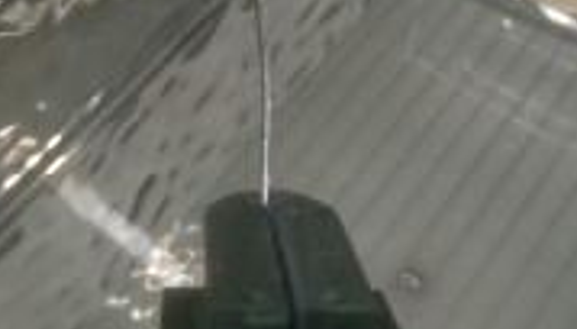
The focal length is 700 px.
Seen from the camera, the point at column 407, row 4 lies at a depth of 28.5 centimetres.
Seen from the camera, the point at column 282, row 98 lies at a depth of 25.8 centimetres.
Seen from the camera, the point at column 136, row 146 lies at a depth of 19.2 centimetres.
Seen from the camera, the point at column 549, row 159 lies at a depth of 25.1 centimetres.
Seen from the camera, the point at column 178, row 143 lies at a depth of 21.1 centimetres.
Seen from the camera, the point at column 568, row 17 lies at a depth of 28.1 centimetres.
